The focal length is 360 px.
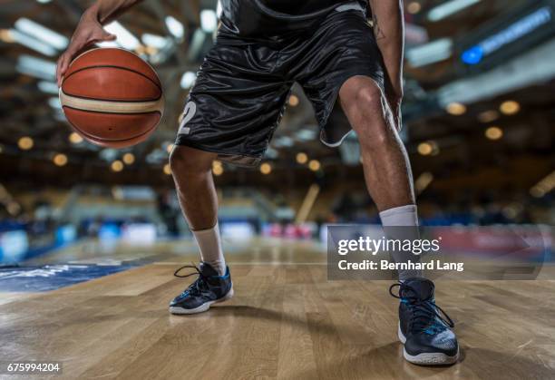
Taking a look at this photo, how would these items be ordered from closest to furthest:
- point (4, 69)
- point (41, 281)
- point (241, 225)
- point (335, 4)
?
point (335, 4) < point (41, 281) < point (4, 69) < point (241, 225)

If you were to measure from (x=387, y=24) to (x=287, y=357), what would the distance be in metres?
1.09

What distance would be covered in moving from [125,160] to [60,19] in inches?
552

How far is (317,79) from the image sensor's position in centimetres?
124

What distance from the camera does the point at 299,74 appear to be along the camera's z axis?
128cm

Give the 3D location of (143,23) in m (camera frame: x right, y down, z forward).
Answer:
(-3.97, -4.96, 10.70)

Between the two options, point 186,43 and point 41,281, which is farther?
point 186,43

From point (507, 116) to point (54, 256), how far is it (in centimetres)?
1370

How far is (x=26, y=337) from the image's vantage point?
106 centimetres

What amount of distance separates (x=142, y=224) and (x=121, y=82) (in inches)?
788

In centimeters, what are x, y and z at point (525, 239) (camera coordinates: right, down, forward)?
(326, 65, 473)

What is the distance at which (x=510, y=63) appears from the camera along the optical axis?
9.27 metres

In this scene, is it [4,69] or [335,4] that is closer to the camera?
[335,4]

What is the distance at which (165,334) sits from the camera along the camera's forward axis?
1111 mm

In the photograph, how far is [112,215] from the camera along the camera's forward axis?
24672 mm

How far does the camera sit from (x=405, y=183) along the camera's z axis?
1.06 m

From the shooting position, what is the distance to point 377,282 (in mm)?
2135

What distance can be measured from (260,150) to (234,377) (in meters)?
0.82

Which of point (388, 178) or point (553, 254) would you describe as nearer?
point (388, 178)

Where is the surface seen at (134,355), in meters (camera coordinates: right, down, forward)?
(-0.36, 0.42, 0.92)

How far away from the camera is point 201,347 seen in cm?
98

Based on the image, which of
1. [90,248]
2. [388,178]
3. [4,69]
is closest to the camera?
[388,178]

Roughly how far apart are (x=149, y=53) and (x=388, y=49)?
12239mm
